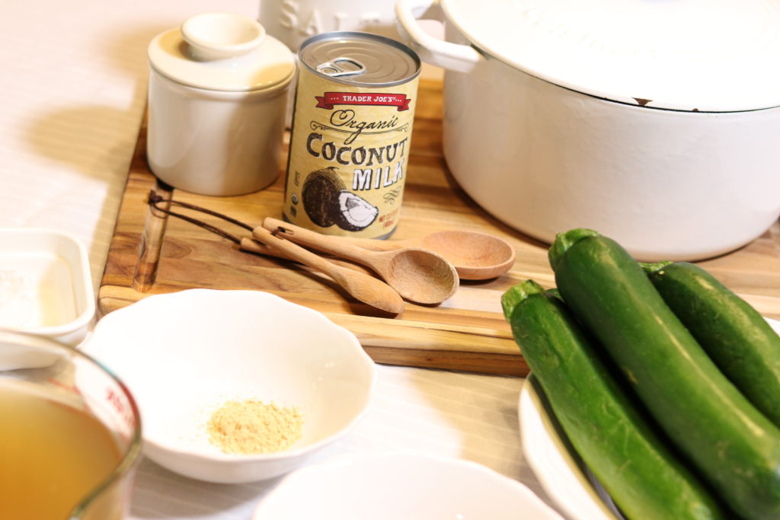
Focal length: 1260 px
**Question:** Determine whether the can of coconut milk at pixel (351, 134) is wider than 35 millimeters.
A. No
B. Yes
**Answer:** B

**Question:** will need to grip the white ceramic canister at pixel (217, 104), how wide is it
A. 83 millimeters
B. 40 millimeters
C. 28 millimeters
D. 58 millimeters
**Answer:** A

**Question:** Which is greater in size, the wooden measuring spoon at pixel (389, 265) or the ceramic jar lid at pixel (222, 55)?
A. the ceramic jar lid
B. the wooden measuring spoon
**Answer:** B

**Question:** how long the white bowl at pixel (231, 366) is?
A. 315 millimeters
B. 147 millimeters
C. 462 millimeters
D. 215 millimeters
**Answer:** B

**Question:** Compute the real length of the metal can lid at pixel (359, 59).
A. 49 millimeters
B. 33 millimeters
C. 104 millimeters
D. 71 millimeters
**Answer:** D

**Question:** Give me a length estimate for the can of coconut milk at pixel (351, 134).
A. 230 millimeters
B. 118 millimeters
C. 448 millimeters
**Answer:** B

